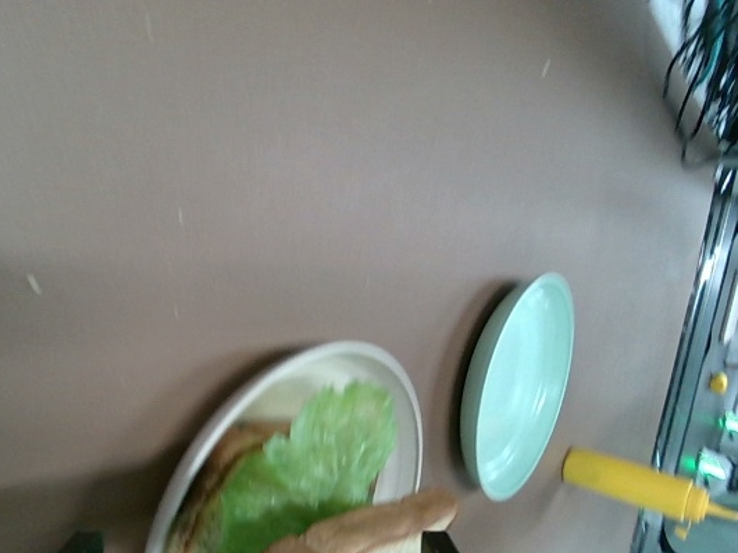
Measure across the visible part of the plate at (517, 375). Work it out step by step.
Actual span ≈ 19.4 cm
Edge pixels: (490, 496), (539, 276)
Span in pixels = sqrt((539 - 490)^2 + (496 - 276)^2) = 225 px
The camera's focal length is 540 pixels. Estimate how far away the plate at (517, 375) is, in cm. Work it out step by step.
Distance = focal length * actual span / span in pixels = 540 * 19.4 / 225 = 46.6 cm
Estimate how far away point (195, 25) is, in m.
0.205
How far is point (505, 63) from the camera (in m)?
0.382
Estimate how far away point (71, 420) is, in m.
0.201
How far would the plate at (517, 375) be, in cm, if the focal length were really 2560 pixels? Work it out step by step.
Distance = focal length * actual span / span in pixels = 2560 * 19.4 / 225 = 220.7 cm
